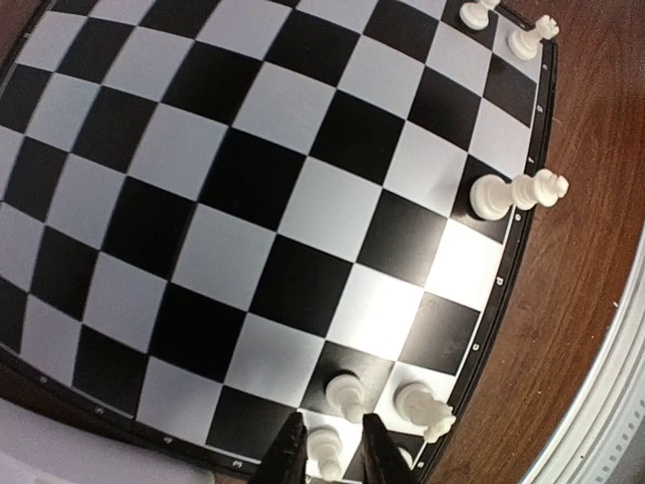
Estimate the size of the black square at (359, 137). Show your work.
Physical span ≈ 3.1 cm
Opposite edges: (322, 122), (393, 151)
Span in pixels = √((393 − 322)² + (151 − 122)²) = 77 px
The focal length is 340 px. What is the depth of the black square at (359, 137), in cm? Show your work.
Depth = focal length × physical span ÷ span in pixels = 340 × 3.1 ÷ 77 = 13.7 cm
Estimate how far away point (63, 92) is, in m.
0.106
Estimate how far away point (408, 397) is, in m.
0.129
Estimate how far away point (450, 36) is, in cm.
13.6
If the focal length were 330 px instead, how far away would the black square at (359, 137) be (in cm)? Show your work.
Depth = focal length × physical span ÷ span in pixels = 330 × 3.1 ÷ 77 = 13.3 cm
